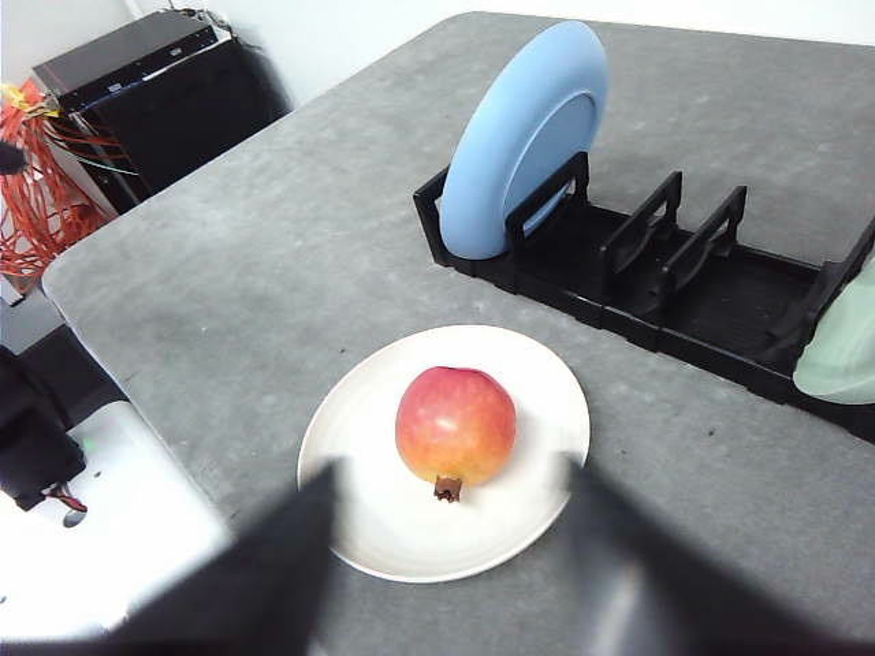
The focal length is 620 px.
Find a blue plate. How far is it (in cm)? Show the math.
Pixel: (536, 116)
Edges: (442, 235), (599, 44)
Span in pixels = √((599 − 442)² + (235 − 44)²) = 247 px
True span ≈ 18.1 cm
Distance from the camera = focal length × true span / span in pixels = 620 × 18.1 / 247 = 45.4 cm
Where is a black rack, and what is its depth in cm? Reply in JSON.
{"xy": [712, 301], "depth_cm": 46.2}
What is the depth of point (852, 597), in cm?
31.3
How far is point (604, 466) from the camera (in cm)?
39.9
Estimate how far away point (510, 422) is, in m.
0.388
